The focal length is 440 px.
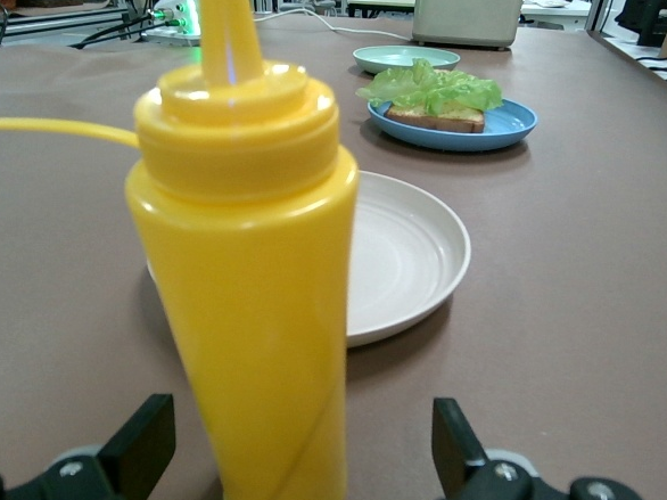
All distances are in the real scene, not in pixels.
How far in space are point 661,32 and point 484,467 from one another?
5.013ft

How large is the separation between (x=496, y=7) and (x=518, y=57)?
136 mm

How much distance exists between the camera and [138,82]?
2.285 ft

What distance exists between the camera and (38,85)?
2.185 feet

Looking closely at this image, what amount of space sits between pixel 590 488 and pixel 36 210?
1.296 ft

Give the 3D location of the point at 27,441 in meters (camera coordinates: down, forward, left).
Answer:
(0.080, 0.184, 0.128)

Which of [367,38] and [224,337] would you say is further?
[367,38]

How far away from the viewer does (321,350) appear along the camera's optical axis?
0.103 metres

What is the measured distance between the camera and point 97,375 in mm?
213

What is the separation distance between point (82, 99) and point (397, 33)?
3.039 ft

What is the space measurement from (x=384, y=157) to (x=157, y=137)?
400 mm

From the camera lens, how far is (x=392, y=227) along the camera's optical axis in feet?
1.048

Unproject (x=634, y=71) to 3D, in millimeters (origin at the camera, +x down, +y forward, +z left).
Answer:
(-366, 885, -616)

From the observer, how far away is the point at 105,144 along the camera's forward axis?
47.1 cm

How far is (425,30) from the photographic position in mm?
1075

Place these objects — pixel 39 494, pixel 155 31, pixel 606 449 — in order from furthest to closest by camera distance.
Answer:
pixel 155 31
pixel 606 449
pixel 39 494

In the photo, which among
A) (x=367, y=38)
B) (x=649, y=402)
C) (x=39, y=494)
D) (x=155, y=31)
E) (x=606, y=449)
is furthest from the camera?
(x=367, y=38)

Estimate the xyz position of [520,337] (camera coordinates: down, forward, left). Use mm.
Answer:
(48, 241, -103)

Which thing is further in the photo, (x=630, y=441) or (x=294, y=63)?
(x=294, y=63)

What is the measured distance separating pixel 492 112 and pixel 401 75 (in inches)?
5.14

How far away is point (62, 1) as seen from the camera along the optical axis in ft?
5.576

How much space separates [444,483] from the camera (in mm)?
130

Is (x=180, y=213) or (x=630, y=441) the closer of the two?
(x=180, y=213)
